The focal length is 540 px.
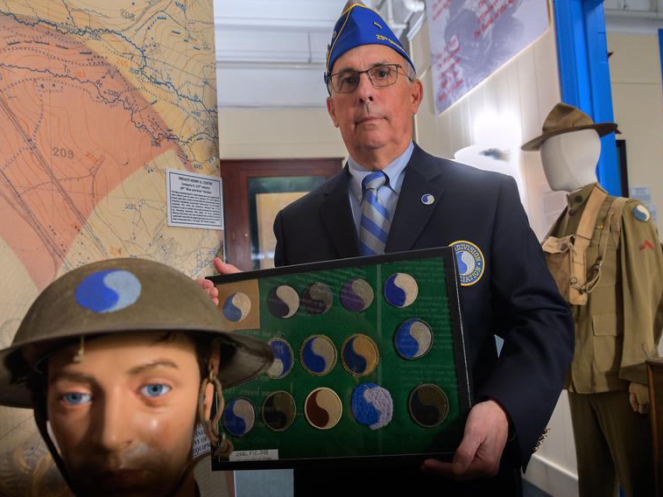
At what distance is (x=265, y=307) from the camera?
1151 millimetres

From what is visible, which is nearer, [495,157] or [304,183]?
[495,157]

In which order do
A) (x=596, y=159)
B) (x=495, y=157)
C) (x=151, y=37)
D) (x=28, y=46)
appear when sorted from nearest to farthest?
(x=28, y=46)
(x=151, y=37)
(x=596, y=159)
(x=495, y=157)

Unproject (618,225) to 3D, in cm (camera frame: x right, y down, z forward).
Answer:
(121, -10, 228)

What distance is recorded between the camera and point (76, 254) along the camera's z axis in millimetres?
1342

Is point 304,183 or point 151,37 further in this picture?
point 304,183

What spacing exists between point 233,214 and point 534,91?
3.89 m

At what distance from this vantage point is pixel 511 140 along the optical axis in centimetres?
334

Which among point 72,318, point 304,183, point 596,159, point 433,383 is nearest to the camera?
point 72,318

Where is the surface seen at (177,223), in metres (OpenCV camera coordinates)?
(-0.44, -0.07, 1.56)

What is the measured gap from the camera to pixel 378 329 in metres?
1.08

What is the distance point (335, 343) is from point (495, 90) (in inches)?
114

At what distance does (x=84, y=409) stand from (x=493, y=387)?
769 mm

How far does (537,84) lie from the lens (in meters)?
3.04

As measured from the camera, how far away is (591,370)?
2.28 metres

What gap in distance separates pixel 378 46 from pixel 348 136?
0.24 metres

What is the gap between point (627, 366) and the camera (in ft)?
7.14

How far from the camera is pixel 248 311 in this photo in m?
1.16

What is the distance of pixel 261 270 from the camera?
1.16 meters

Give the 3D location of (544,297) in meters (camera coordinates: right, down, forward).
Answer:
(0.50, 0.11, 1.26)

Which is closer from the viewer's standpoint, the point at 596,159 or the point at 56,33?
the point at 56,33

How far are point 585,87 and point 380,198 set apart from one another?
189 cm

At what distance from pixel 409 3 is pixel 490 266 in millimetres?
3794
